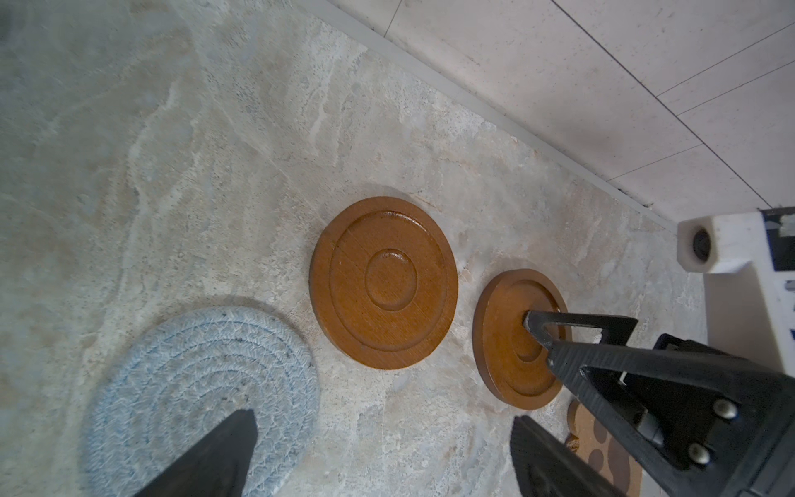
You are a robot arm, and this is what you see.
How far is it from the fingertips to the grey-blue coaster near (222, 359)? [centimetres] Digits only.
11

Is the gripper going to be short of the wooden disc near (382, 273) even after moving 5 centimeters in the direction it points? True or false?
true

